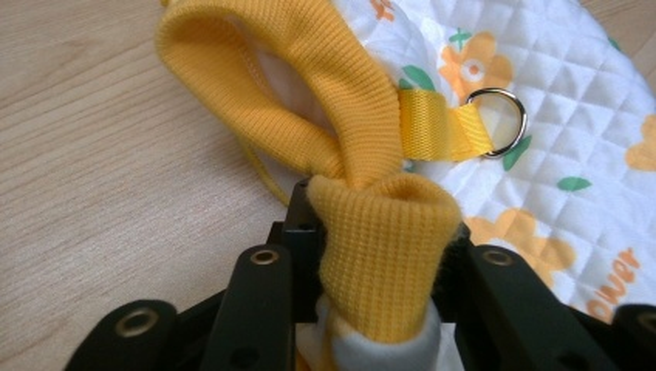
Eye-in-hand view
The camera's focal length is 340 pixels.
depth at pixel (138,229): 11 centimetres
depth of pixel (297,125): 9 centimetres
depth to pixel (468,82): 13 centimetres
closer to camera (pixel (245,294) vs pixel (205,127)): Pixel (245,294)
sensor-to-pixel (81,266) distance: 10 centimetres
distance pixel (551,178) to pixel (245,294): 10 centimetres
